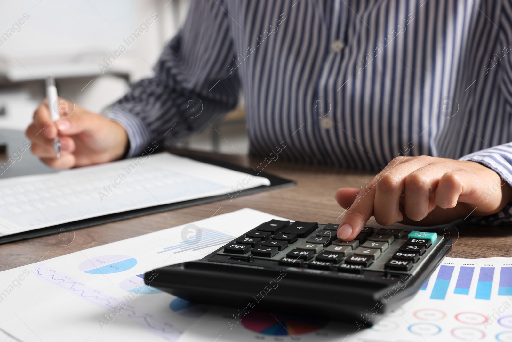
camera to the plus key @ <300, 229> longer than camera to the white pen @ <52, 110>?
No.
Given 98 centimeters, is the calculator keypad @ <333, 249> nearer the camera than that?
Yes.
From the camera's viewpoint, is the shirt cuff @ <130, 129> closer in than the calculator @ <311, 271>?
No.
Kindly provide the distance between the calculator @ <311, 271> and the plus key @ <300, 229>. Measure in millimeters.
67 millimeters.
